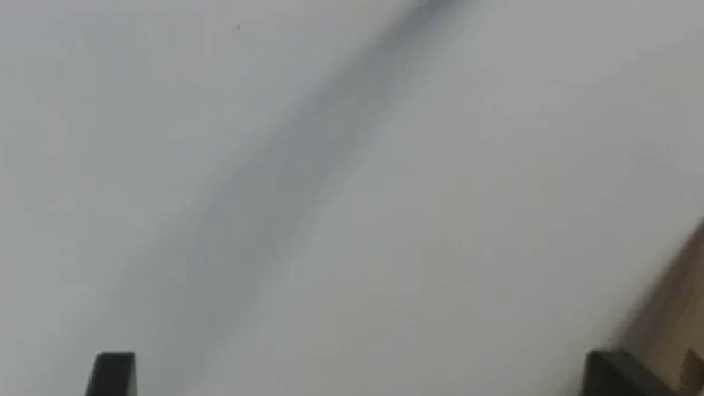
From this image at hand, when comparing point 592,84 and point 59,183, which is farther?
point 592,84

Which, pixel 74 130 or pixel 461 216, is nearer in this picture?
pixel 74 130

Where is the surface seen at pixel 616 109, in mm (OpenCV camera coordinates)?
(85, -28, 299)

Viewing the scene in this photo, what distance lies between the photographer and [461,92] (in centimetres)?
28.6

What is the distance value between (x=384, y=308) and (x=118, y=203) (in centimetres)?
10.4

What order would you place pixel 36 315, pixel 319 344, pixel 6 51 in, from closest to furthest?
1. pixel 6 51
2. pixel 36 315
3. pixel 319 344

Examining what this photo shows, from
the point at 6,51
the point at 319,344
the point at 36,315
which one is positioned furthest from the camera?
the point at 319,344

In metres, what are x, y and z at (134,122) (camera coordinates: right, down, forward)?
(-0.071, -0.025, 0.267)

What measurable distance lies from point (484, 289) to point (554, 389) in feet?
0.182

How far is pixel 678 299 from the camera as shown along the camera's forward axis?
0.328 metres

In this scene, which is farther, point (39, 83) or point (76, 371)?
point (76, 371)

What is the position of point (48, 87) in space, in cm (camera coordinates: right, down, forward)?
(-9.7, -3.6, 25.7)

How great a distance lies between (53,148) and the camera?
264mm

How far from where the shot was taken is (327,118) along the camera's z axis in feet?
0.918

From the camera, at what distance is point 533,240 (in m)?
0.310

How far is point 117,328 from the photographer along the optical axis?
29.0 centimetres

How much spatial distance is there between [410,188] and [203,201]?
7.1cm

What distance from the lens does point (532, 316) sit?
0.321 m

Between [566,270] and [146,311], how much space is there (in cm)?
15.3

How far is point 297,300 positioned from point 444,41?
3.98 inches

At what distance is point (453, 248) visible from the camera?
30.5 centimetres

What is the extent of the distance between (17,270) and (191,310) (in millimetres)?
64

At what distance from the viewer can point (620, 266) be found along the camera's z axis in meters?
0.321
